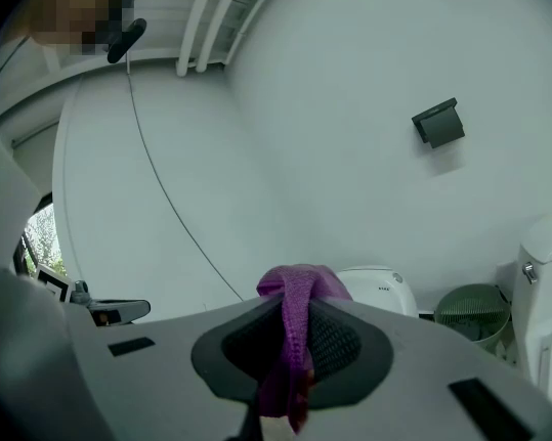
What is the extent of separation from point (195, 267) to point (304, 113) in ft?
3.78

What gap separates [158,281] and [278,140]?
1.21 meters

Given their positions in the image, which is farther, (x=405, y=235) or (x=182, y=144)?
(x=182, y=144)

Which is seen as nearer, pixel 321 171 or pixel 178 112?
pixel 321 171

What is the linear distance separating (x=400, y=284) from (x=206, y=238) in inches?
41.31

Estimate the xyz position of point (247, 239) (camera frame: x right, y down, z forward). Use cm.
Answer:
(-20.4, 13.8, 109.1)

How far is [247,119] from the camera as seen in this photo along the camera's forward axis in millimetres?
1250

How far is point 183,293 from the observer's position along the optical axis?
0.82 m

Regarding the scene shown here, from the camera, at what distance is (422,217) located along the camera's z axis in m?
0.53

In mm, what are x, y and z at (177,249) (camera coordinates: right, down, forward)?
(-591, 172, 858)

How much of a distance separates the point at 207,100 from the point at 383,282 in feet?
5.88

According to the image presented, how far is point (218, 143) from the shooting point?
112.4cm

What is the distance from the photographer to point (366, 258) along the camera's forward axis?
0.86 metres

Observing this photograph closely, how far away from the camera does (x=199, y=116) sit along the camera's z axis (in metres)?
1.08

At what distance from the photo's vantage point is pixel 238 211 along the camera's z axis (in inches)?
43.36

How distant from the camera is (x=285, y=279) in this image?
0.10 metres

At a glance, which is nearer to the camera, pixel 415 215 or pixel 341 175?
pixel 415 215
